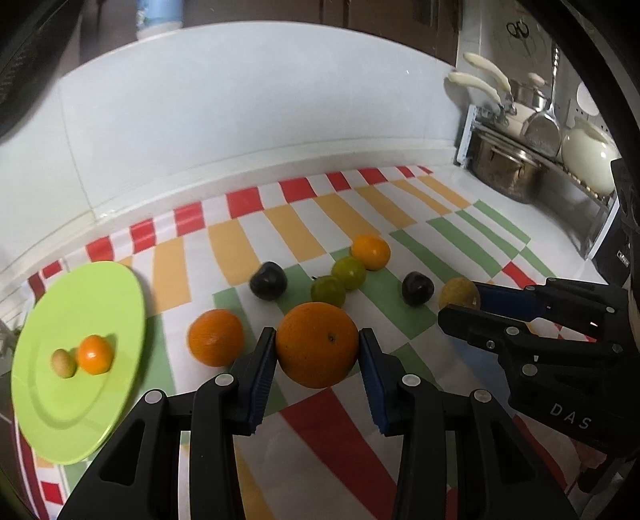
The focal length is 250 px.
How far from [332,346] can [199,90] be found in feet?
0.96

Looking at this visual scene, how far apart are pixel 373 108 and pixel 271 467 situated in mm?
455

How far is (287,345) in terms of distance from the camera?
0.11 metres

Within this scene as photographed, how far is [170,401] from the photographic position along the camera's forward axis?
6.9 cm

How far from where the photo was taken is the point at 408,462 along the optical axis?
0.150ft

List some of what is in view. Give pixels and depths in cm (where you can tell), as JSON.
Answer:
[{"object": "tangerine", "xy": [94, 354]}, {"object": "small pale fruit", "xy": [63, 362]}, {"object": "steel pot", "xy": [506, 172], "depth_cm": 37.5}, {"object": "yellow-orange fruit", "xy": [371, 252], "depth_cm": 21.3}, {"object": "white tiled backsplash", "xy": [260, 112], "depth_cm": 25.9}, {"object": "green plate", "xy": [60, 408]}]

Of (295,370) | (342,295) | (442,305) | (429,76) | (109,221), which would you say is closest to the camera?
(295,370)

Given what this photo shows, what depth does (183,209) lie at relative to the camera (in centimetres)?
26.8

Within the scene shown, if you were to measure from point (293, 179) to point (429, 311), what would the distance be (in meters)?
0.25

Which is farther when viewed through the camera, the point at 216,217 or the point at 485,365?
the point at 216,217

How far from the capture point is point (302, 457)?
11.4 centimetres

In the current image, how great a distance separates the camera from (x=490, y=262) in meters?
0.24

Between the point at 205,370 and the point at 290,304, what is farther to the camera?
the point at 290,304

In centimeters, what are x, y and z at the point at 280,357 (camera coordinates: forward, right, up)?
(10.9, -1.7, -4.0)

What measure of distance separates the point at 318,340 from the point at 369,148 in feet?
1.20

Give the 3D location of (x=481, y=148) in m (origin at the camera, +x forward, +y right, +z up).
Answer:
(0.407, 0.368, 0.276)

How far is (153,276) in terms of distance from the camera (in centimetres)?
21.3

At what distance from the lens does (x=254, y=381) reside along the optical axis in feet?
0.27
